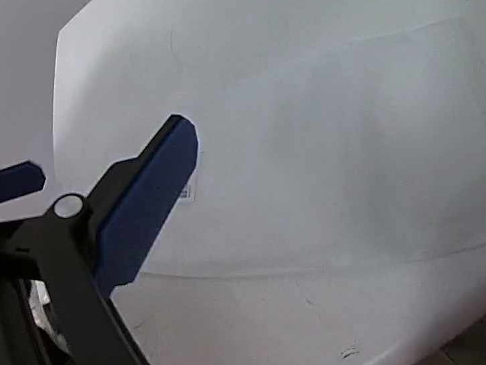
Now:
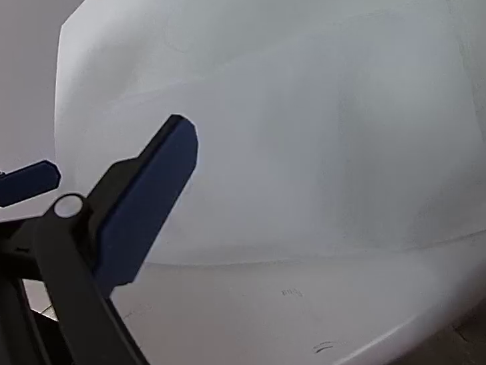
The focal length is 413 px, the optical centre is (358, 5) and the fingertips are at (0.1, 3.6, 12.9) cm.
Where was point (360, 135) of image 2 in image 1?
[377, 153]
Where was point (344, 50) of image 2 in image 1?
[358, 73]
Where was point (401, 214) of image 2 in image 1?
[420, 226]
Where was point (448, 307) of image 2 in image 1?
[467, 311]
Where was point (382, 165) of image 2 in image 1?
[400, 181]
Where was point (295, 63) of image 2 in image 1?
[308, 85]
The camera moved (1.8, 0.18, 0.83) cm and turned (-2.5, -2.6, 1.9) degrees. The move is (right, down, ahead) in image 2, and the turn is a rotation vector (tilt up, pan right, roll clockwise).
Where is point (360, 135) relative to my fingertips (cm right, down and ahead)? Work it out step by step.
Match in image 1: (377, 153)
Lens distortion: small
With the camera's turn undone = (377, 153) rotated by (2.5, 2.6, -1.9) degrees = (400, 132)
Disparity in x = 400 - 360 = 40 px
Pixels from centre = 400 - 358 = 42 px
Depth = (focal length × move right - pixels from centre × move ahead) / disparity = (413 × 1.8 - 42 × 0.83) / 40 = (743.4 - 34.86) / 40 = 708.54 / 40 = 17.7 cm
Right of the camera ≈ 0.1 cm
Down from the camera ≈ 5.8 cm
Offset = (right, down, depth) - fingertips = (0.1, 5.8, 17.7) - (0.1, 3.6, 12.9) = (0.0, 2.2, 4.8) cm
Would the fingertips close on that exact spot? no
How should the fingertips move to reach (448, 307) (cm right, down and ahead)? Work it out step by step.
Match in image 1: (467, 311)
Lens distortion: too large to triangulate
Estimated depth ≈ 11.4 cm
Right of the camera ≈ 3.2 cm
Down from the camera ≈ 10.6 cm
Offset = (right, down, depth) - fingertips = (3.2, 10.6, 11.4) - (0.1, 3.6, 12.9) = (3.1, 7.0, -1.5) cm
Would the fingertips close on that exact spot? no
